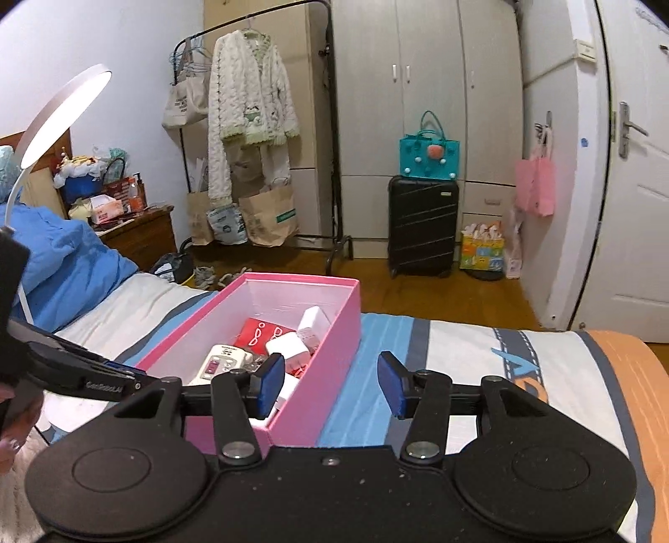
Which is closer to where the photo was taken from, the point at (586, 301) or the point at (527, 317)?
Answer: The point at (586, 301) is in front.
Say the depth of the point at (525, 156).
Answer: That's 1.354 m.
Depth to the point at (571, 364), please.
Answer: It's about 0.380 m away.
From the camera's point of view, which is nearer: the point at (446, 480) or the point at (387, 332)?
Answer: The point at (446, 480) sits closer.
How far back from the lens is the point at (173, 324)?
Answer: About 0.567 m.
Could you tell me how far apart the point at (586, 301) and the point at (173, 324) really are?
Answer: They're about 1.469 m apart.
